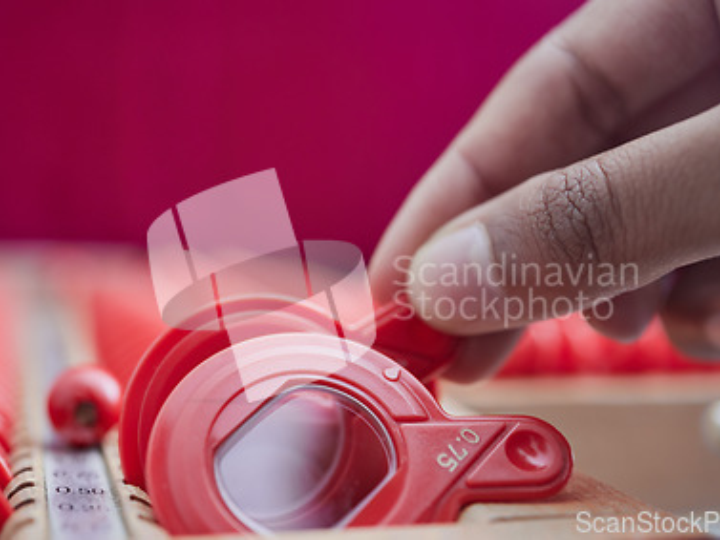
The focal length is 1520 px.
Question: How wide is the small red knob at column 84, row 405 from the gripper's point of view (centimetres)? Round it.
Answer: 1 centimetre

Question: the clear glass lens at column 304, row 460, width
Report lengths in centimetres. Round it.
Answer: 2 centimetres

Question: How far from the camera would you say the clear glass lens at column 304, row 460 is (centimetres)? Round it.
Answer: 20 centimetres

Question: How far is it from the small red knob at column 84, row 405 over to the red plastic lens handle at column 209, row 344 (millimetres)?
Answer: 38 millimetres

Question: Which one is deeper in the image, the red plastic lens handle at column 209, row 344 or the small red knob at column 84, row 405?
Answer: The small red knob

